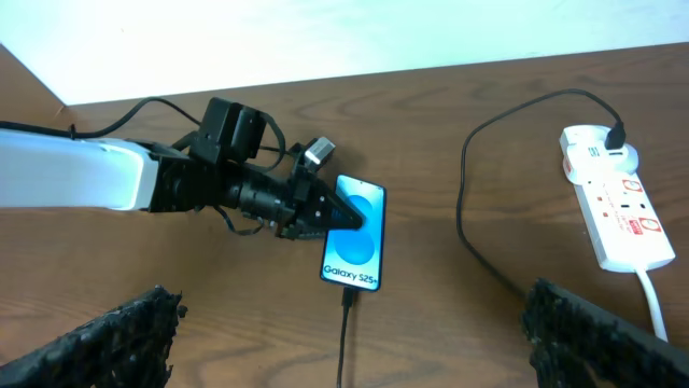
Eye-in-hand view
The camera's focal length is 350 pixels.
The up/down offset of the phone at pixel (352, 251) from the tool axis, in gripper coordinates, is 18.1 cm down.
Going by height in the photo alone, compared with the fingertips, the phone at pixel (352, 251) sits higher.
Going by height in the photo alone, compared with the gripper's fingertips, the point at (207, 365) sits lower.
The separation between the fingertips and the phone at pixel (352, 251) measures 35.3 cm.
